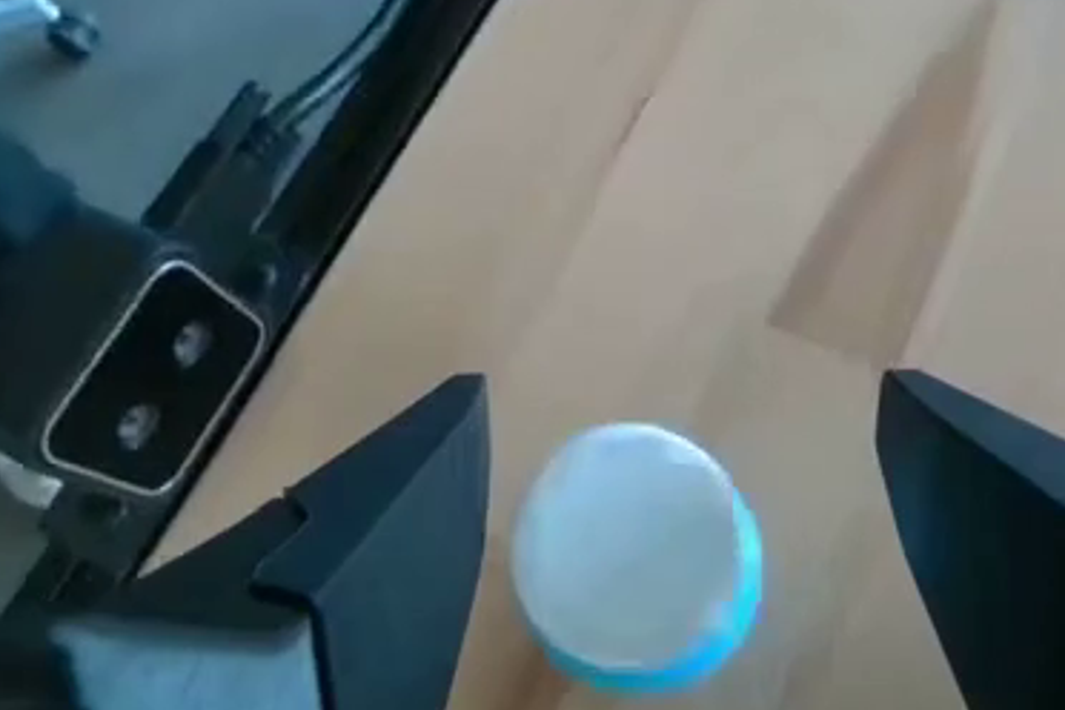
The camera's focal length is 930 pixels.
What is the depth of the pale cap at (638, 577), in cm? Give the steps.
True size ≈ 2.9 cm
Edges: (638, 422), (638, 691)
Apparent size = 691 - 422 = 269 px
Depth = focal length * true size / apparent size = 930 * 2.9 / 269 = 10.0 cm
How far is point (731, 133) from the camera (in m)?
0.236
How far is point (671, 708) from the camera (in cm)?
18.6
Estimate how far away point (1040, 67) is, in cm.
23.9
